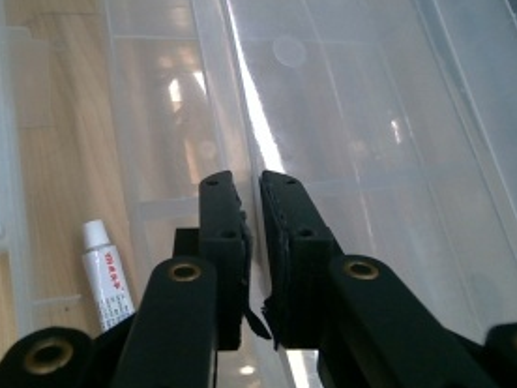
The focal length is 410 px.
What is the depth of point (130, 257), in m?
0.264
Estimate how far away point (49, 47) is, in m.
0.295
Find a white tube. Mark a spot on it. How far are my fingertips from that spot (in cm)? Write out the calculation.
Where the fingertips would meet: at (244, 200), depth: about 11.2 cm
White tube: at (102, 255), depth: about 23.8 cm
Ahead = object depth - fingertip depth = 23.8 - 11.2 = 12.6 cm
Right of the fingertips: about -7.3 cm
Down from the fingertips: about 4.0 cm
Distance = sqrt(ahead^2 + right^2 + down^2) = sqrt(12.6^2 + (-7.3)^2 + 4.0^2) = 15.1 cm
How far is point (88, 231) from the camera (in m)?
0.245
